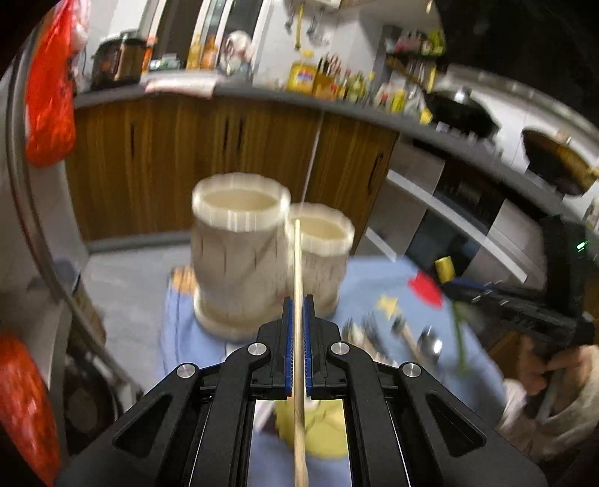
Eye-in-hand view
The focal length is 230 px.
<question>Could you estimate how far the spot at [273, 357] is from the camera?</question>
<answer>7.6 centimeters</answer>
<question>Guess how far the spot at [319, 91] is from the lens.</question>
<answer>122.0 centimeters</answer>
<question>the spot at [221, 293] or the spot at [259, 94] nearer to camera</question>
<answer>the spot at [221, 293]</answer>
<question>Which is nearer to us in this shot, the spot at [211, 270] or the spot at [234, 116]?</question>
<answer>the spot at [211, 270]</answer>
